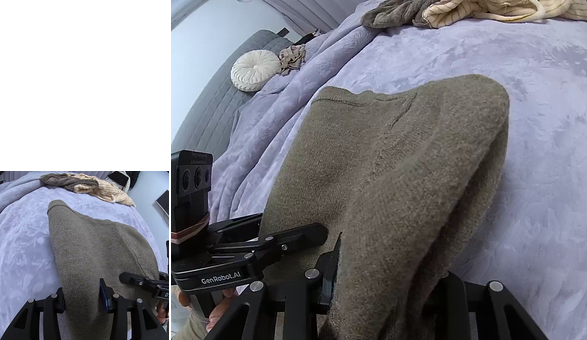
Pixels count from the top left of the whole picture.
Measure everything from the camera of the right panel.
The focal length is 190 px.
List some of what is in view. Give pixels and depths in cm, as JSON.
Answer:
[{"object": "round white cushion", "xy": [255, 71], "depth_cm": 94.1}, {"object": "small beige garment", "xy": [293, 58], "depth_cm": 93.2}]

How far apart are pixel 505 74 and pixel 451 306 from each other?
264 millimetres

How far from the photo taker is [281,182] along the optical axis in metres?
0.161

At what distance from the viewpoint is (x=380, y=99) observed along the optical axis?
0.193 meters

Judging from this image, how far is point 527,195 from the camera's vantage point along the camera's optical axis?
0.131 meters

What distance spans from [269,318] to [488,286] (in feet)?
0.314

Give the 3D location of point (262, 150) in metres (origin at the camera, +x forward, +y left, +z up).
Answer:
(0.512, 0.368, 0.069)

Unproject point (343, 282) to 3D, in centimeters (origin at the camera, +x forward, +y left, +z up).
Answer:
(6.2, 1.4, -4.3)

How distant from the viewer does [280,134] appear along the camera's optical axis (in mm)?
501

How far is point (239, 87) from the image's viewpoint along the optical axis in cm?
91.4

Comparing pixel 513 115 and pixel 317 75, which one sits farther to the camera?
pixel 317 75

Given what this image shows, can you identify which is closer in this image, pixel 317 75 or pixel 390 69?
pixel 390 69

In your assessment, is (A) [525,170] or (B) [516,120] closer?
(A) [525,170]

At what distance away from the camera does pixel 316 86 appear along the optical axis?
50.6 centimetres

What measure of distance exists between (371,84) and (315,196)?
27.2 cm

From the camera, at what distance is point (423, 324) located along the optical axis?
65 mm

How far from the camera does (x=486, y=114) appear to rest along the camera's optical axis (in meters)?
0.070

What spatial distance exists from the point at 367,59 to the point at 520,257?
486mm
